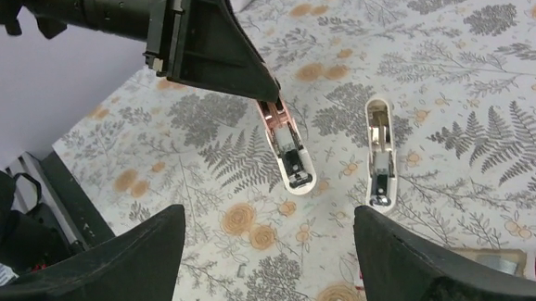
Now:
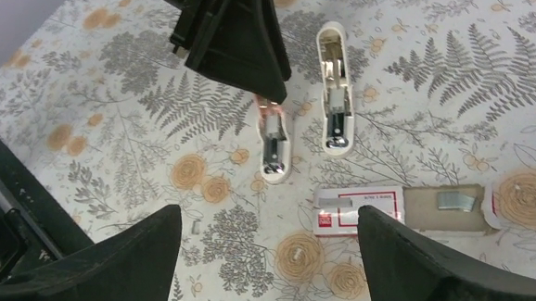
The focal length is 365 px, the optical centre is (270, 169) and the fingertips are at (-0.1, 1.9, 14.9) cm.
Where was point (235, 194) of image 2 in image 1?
[280, 242]
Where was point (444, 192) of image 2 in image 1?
[485, 256]
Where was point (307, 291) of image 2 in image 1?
out of view
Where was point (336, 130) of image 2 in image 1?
[379, 189]
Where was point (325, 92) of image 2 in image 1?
[370, 154]
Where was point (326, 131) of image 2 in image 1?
[370, 191]
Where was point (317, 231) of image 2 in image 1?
[358, 283]
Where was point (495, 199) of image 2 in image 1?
out of view
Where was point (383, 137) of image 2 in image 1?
[425, 199]
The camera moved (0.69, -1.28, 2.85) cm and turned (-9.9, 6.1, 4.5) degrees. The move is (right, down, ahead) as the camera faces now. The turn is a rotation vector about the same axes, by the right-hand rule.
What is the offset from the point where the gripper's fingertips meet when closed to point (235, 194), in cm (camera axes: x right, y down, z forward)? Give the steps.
Same point in image 1: (280, 242)
Lens distortion: small
Corrected for the turn = (280, 242) rotated by (9.9, -6.1, -4.5) degrees = (244, 179)
Shift in y = 179 - 194 = -15 px
Pixels from centre = 179 - 169 = 10 px
Depth = (focal length * move down - pixels from centre * move ahead) / shift = (365 * (-1.28) - 10 * 2.85) / (-15) = (-467.2 - 28.5) / (-15) = -495.7 / (-15) = 33.0 cm
Right of the camera = (x - centre x) * depth / focal length = (235 - 270) * 33.0 / 365 = -3.2 cm
Down from the camera = (y - centre y) * depth / focal length = (194 - 169) * 33.0 / 365 = 2.3 cm
Offset = (right, down, depth) - fingertips = (-3.2, 2.3, 33.0) - (-0.1, 1.9, 14.9) = (-3.1, 0.4, 18.1) cm
Between the fingers? no
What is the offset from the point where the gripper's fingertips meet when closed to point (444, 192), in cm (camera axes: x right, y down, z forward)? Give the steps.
Same point in image 1: (485, 256)
Lens distortion: small
Corrected for the turn = (485, 256) rotated by (9.9, -6.1, -4.5) degrees = (435, 174)
Shift in y = 174 - 192 = -18 px
Pixels from centre = 174 - 169 = 5 px
Depth = (focal length * move down - pixels from centre * move ahead) / shift = (365 * (-1.28) - 5 * 2.85) / (-18) = (-467.2 - 14.25) / (-18) = -481.45 / (-18) = 26.7 cm
Right of the camera: about 12.9 cm
Down from the camera: about 1.7 cm
Offset = (right, down, depth) - fingertips = (12.9, 1.7, 26.7) - (-0.1, 1.9, 14.9) = (13.0, -0.2, 11.8) cm
Between the fingers? no
